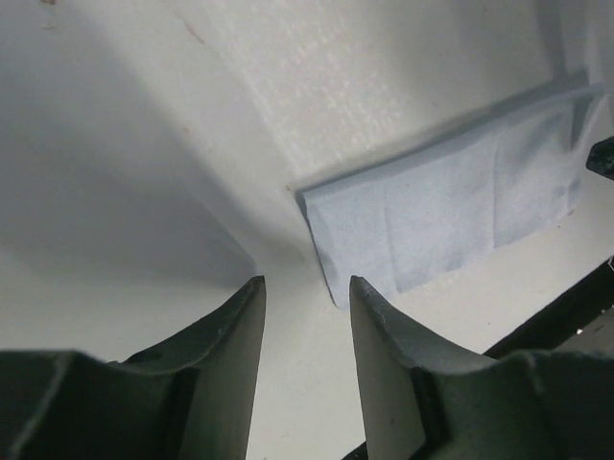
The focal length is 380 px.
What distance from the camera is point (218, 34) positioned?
0.11m

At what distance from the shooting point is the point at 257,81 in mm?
121

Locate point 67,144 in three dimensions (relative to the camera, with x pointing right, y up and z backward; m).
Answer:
(-0.073, 0.027, -0.111)

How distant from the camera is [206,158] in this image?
0.13 m

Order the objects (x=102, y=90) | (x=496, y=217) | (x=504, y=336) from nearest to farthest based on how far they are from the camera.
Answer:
(x=102, y=90) → (x=496, y=217) → (x=504, y=336)

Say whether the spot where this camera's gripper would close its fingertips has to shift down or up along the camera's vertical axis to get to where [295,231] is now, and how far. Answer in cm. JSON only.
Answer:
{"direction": "up", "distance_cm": 1.8}

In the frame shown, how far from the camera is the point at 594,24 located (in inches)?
6.04

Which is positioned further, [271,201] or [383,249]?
[383,249]

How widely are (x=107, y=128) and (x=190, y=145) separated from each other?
0.02 m

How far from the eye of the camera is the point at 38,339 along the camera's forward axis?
0.13m

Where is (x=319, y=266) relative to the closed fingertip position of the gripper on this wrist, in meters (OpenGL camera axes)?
(0.006, 0.003, -0.010)

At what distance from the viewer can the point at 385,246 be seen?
0.544 ft

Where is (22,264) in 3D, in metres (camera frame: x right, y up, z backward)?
(-0.094, -0.010, -0.120)

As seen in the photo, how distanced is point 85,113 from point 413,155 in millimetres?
116

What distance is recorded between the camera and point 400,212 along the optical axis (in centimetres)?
16.1

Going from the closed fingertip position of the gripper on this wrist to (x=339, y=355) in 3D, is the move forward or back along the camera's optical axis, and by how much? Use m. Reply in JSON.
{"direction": "forward", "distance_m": 0.036}

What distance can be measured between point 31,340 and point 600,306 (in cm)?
30.9

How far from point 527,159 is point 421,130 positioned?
6.1cm

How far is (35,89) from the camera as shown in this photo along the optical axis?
10.3cm

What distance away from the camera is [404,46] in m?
0.13

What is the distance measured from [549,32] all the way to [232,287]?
163 mm

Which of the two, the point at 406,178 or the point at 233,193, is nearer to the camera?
the point at 233,193

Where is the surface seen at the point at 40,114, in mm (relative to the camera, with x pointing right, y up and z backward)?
(-77, 34, -106)

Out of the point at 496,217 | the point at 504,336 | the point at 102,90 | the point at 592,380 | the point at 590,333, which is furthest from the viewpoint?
the point at 590,333

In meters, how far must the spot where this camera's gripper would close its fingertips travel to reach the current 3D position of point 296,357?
0.05

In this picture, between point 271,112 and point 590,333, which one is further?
point 590,333

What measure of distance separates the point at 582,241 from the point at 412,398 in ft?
0.68
